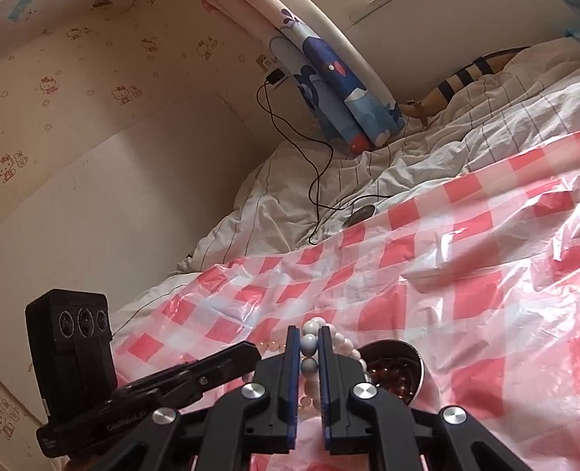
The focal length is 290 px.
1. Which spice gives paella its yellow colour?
Saffron
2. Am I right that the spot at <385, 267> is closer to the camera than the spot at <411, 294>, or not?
No.
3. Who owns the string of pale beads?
Can't tell from the photo.
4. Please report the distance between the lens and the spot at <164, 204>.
The camera sees the spot at <164, 204> at a depth of 89.3cm.
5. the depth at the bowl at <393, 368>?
The depth of the bowl at <393, 368> is 22.9cm.
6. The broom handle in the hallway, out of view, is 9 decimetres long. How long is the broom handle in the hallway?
9 decimetres
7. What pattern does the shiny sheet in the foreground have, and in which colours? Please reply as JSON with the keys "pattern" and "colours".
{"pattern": "checked", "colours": ["pinkish red", "white"]}
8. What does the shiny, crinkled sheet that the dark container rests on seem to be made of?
It seems to be made of thin, glossy plastic.
